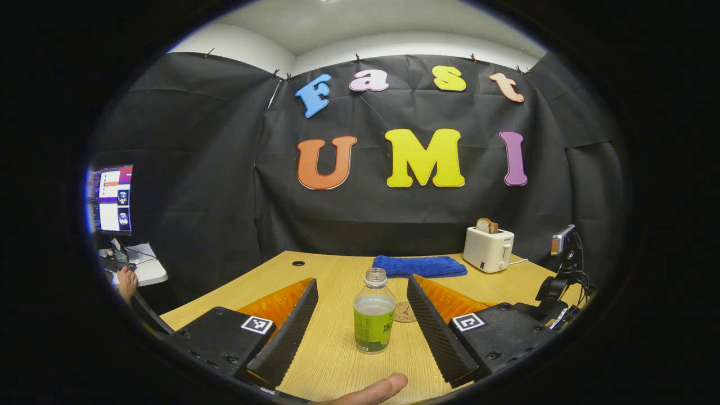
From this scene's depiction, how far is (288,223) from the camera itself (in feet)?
2.683

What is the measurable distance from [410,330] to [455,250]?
1.808ft

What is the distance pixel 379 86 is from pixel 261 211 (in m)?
0.949

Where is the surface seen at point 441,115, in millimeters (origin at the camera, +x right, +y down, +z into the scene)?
(375, -474, 666)

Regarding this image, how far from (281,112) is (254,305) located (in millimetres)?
1081

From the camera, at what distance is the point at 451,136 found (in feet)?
2.161

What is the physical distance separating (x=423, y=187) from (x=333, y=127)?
1.745ft

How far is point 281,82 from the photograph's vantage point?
85.3cm

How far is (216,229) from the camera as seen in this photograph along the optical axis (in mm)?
619

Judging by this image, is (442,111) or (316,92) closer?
(442,111)

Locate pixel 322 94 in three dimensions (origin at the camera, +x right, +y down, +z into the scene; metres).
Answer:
(-0.207, -0.714, 0.810)

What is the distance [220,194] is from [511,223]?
1.325 meters

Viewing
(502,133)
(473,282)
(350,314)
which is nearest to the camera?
(350,314)

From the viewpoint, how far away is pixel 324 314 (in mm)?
328

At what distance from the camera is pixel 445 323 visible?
68 millimetres

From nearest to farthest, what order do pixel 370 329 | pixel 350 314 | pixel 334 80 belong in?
pixel 370 329 → pixel 350 314 → pixel 334 80

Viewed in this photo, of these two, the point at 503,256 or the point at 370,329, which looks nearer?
the point at 370,329

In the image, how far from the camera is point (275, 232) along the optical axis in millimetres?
836

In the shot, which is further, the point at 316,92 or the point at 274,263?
the point at 316,92

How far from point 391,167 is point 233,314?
737mm

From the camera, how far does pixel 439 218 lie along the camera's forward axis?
0.676 meters

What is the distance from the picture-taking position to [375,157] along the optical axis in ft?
2.428

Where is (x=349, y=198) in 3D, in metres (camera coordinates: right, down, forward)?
(-0.042, -0.037, 0.754)
